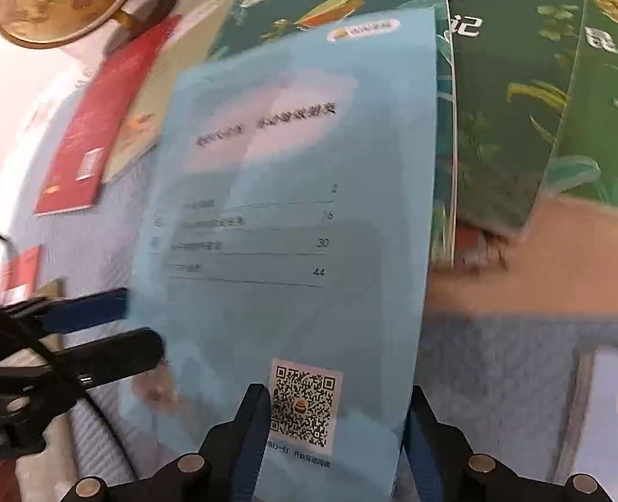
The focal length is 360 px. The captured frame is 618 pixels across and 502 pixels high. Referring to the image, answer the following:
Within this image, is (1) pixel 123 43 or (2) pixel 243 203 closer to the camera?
(2) pixel 243 203

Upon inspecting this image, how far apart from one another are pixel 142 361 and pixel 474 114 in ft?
0.642

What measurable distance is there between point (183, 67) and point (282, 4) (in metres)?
0.101

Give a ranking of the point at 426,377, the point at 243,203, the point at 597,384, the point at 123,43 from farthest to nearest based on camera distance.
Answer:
1. the point at 123,43
2. the point at 243,203
3. the point at 426,377
4. the point at 597,384

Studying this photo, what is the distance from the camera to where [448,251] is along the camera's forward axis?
121 millimetres

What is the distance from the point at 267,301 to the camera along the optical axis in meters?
0.133

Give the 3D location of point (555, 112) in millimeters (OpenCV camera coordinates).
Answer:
(99, -61, 114)

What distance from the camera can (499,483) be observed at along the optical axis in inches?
2.20

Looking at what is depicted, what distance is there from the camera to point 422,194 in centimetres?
11.6

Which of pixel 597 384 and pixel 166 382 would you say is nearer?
pixel 597 384

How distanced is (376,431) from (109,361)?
0.135 m

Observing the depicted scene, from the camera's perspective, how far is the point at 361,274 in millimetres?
117

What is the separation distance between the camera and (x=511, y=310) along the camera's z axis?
112 mm

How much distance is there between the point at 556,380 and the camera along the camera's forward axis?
96 millimetres

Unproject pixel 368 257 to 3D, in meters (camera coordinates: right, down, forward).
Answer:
(0.020, 0.002, 0.118)

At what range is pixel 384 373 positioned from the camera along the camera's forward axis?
0.339ft

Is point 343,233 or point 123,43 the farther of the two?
point 123,43

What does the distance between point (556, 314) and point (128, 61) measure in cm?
46.1

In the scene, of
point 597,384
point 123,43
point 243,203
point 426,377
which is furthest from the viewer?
point 123,43

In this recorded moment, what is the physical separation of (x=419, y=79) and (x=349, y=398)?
0.419 feet

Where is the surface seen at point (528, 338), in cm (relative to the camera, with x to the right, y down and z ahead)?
(7.7, 2.9, 10.6)

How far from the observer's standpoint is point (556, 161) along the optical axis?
0.370 feet

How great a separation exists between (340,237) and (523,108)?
95 mm
